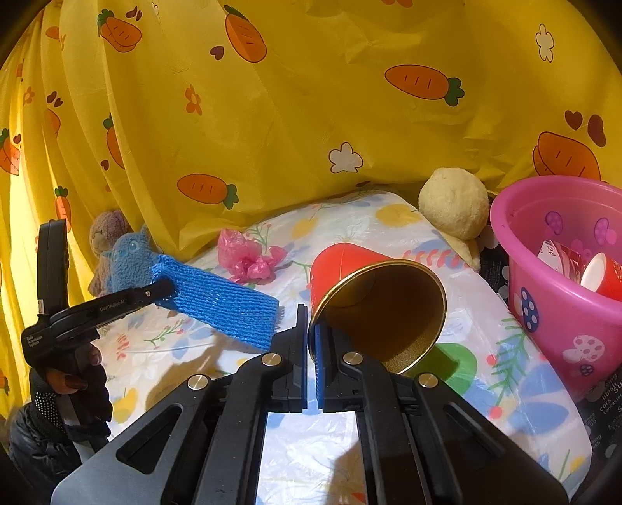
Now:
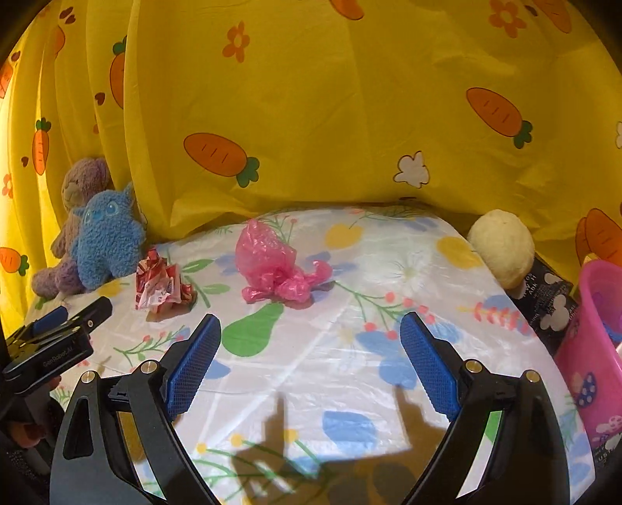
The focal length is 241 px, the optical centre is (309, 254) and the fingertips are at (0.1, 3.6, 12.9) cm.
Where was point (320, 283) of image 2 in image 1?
[279, 263]
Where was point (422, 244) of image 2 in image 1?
[362, 217]
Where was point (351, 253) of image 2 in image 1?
[308, 238]
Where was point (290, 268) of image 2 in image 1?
[254, 256]
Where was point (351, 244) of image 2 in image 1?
[309, 231]
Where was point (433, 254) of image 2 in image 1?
[371, 222]
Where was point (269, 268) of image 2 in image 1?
[239, 259]
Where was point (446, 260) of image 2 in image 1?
[382, 223]
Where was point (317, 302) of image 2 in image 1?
[277, 277]
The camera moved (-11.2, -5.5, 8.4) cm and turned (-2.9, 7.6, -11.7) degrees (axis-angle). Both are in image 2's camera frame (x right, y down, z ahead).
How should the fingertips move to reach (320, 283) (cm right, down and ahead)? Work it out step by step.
Match in image 1: (279, 263)
Lens distortion: small
Without the rotation = (279, 263) rotated by (2.9, -7.6, 11.7) degrees = (246, 241)
Shift in x = 246 - 320 = -74 px
Pixels from centre = 246 - 309 = -63 px
Depth = (focal length * move right - pixels from centre * move ahead) / shift = (241 * (-11.2) - (-63) * 8.4) / (-74) = (-2699.2 - (-529.2)) / (-74) = -2170 / (-74) = 29.3 cm
Right of the camera = (x - centre x) * depth / focal length = (320 - 309) * 29.3 / 241 = 1.3 cm
Down from the camera = (y - centre y) * depth / focal length = (283 - 254) * 29.3 / 241 = 3.5 cm
From the fingertips = (right, down, depth) - fingertips = (1.3, 3.5, 29.3) - (0.1, 3.6, 12.9) = (1.2, -0.1, 16.4) cm
Between the fingers? no
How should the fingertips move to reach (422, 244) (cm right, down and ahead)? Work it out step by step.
Match in image 1: (362, 217)
Lens distortion: too large to triangulate
Estimated depth ~ 31.9 cm
Right of the camera ~ 16.3 cm
Down from the camera ~ -1.4 cm
From the fingertips = (right, down, depth) - fingertips = (16.3, -1.4, 31.9) - (0.1, 3.6, 12.9) = (16.2, -5.0, 19.0) cm
Between the fingers? no
